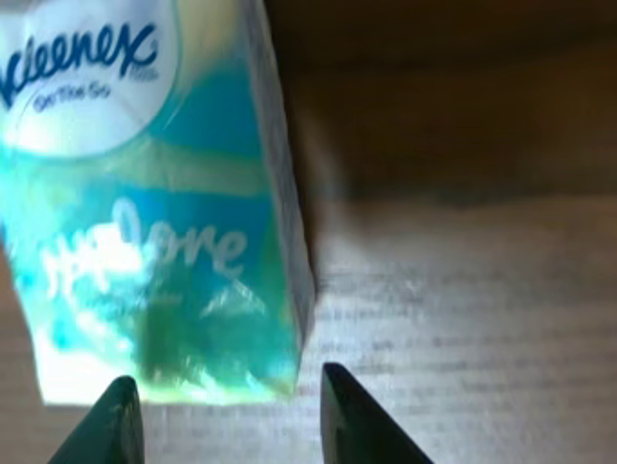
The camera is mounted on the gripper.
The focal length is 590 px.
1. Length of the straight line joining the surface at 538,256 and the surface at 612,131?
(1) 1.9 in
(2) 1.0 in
2
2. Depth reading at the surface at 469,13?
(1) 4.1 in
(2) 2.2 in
1
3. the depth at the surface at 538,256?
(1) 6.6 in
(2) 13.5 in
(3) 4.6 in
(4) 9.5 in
3
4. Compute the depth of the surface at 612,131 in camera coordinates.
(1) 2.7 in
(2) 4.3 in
2
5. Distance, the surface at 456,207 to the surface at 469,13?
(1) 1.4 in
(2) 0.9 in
1
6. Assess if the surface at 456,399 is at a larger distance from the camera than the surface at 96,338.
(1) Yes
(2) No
1
